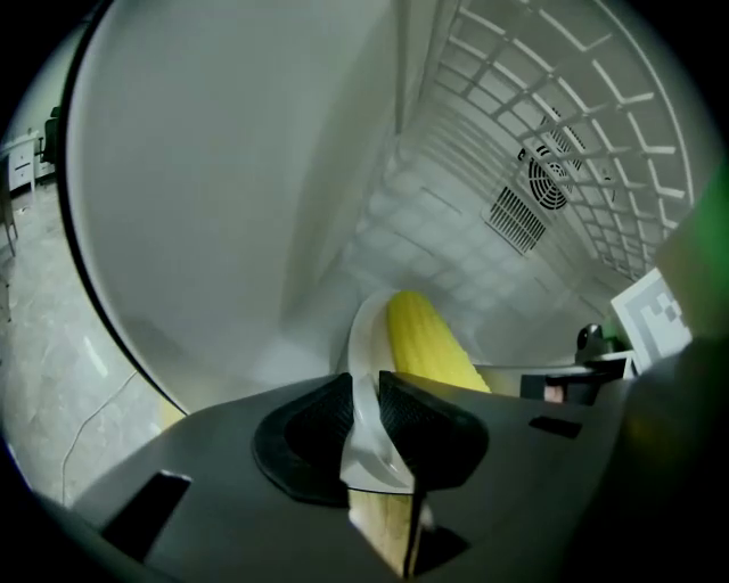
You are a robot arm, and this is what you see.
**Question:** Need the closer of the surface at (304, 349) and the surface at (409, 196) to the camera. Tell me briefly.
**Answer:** Looks like the surface at (304, 349).

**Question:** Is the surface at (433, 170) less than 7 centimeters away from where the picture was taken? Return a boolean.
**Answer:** false

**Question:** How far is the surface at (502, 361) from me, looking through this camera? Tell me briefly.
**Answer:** Somewhere near 23.7 centimeters.

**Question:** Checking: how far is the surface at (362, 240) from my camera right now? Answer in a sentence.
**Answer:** I'd estimate 20.7 centimeters.

